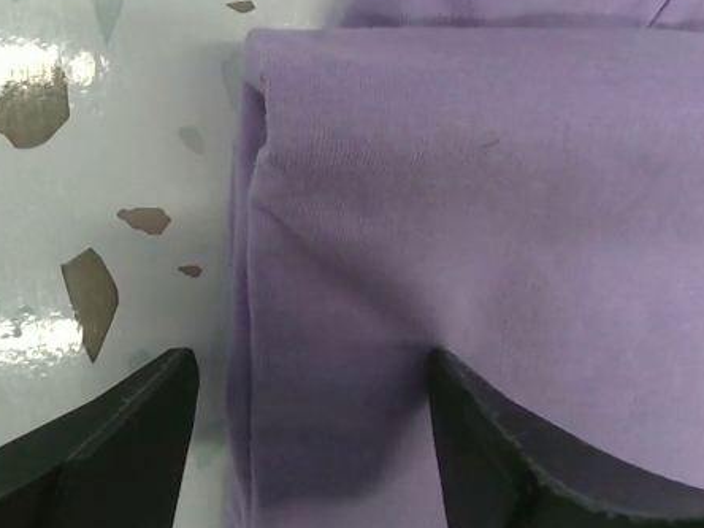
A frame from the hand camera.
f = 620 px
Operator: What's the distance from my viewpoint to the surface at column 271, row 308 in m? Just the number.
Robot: 0.128
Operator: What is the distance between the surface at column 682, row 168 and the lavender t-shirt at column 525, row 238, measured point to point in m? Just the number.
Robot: 0.036
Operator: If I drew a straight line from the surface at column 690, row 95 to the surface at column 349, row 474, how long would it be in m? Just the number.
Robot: 0.112
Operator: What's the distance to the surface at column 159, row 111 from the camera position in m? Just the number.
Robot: 0.134
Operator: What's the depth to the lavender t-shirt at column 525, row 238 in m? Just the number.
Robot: 0.134
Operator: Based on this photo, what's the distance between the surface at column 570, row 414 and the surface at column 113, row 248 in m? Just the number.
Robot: 0.117
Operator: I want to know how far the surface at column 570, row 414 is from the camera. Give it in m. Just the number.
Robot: 0.154
